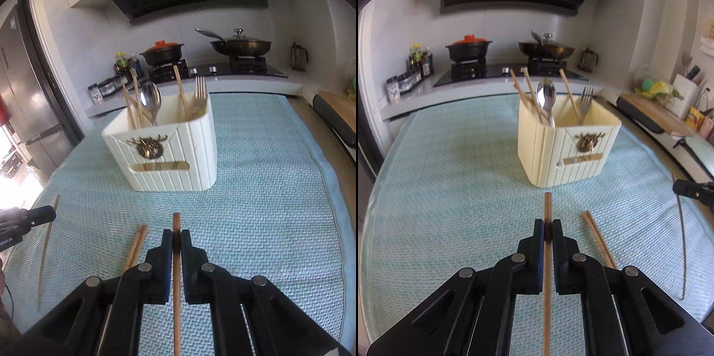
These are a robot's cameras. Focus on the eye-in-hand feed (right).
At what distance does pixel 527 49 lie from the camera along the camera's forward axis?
26.96 inches

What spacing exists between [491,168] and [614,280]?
0.302 meters

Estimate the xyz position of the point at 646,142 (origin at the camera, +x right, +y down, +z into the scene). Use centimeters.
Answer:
(38.0, -12.7, 48.8)

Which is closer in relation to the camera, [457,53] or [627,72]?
[457,53]

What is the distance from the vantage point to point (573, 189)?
315 mm

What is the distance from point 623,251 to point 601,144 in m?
0.184

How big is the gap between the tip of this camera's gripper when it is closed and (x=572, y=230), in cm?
13.9

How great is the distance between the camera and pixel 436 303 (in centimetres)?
4.4

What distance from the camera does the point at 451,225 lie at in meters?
0.238

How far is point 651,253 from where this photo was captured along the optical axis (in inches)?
8.73

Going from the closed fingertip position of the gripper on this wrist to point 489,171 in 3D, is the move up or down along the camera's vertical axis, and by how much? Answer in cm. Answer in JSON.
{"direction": "up", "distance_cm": 5.0}

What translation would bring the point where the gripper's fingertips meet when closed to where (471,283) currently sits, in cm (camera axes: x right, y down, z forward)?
(-3.6, 0.7, -7.1)

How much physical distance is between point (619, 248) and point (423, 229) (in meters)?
0.323

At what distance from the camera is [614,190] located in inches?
12.46

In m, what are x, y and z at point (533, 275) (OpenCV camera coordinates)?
(-0.002, 0.043, 0.067)

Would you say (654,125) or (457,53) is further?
(457,53)

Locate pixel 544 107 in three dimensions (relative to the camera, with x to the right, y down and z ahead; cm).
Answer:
(1.5, -13.3, 29.8)

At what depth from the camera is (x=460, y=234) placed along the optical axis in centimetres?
23.0

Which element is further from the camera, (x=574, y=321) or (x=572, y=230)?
(x=572, y=230)

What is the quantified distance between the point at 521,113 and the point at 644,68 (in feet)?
3.074

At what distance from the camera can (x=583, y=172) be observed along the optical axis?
31.0 cm

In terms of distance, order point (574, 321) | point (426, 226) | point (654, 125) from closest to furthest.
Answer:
1. point (574, 321)
2. point (426, 226)
3. point (654, 125)

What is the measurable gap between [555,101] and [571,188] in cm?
17.2

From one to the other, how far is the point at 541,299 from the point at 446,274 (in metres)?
0.135

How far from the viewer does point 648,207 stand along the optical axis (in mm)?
293

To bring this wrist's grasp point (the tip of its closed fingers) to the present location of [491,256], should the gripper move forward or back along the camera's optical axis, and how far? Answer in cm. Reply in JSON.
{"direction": "forward", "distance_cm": 8.4}

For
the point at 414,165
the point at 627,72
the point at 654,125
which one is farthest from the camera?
the point at 627,72
